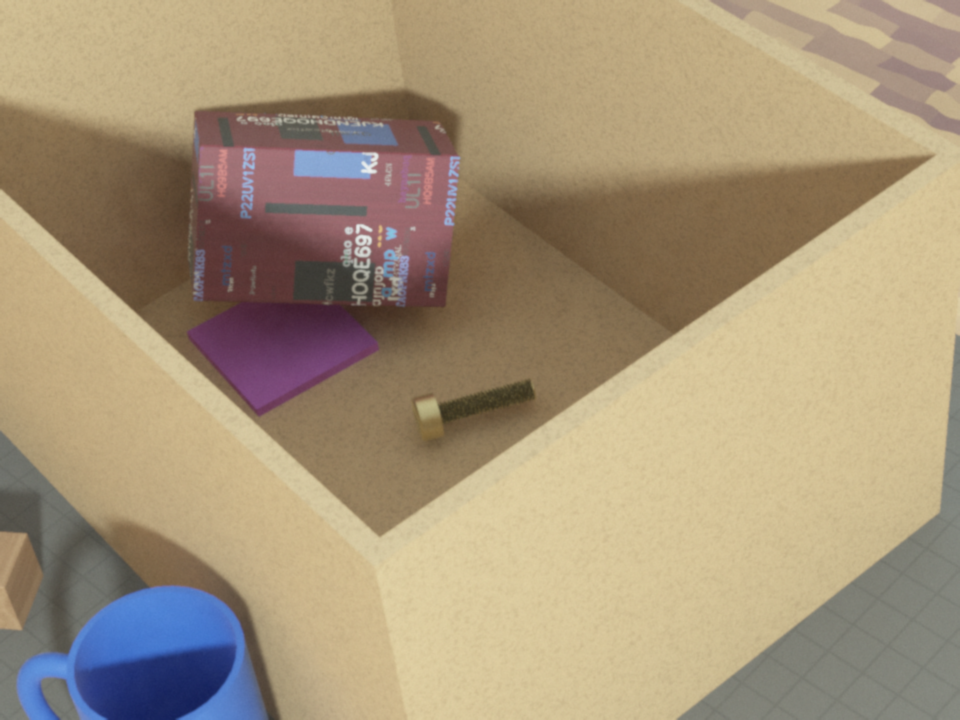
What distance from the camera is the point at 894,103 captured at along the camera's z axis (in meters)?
2.199

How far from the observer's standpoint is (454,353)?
3.577ft

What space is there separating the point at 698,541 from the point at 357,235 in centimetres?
28.9

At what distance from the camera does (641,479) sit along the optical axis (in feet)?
2.620

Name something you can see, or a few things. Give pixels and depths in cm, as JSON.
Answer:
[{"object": "bolt", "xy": [466, 406], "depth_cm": 104.3}, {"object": "tile", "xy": [280, 348], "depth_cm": 109.7}]

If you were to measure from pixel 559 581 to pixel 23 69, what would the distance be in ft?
1.287

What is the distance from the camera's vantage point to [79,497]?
3.358ft

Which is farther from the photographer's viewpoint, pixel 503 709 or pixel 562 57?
pixel 562 57

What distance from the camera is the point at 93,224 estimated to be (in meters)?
1.084

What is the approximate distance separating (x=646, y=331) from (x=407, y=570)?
0.386 meters

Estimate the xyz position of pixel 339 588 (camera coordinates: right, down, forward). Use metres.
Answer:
(-0.051, 0.083, 0.761)

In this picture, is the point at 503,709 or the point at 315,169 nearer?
the point at 503,709

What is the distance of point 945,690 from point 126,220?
1.574 feet

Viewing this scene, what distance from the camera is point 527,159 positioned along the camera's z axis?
3.643ft

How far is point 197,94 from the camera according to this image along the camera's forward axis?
1084 millimetres

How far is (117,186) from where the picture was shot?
1.082 meters

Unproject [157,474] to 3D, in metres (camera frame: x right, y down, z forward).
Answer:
(-0.135, 0.048, 0.882)

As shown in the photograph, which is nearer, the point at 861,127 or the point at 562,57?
the point at 861,127
